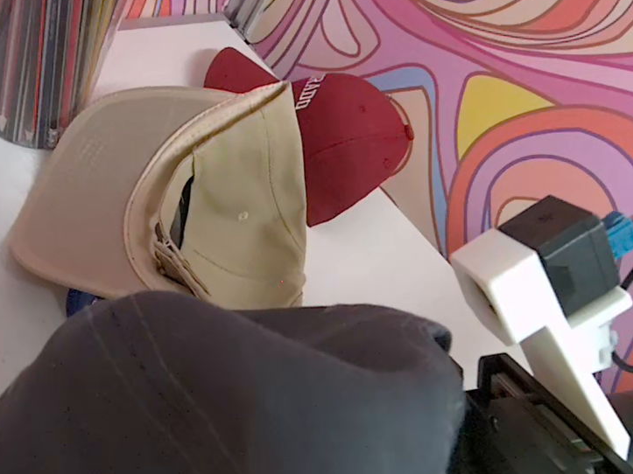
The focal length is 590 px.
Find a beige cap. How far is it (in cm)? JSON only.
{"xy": [94, 232], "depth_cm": 39.6}
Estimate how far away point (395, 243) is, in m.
0.647
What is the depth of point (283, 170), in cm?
48.2
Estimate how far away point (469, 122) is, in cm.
69.4
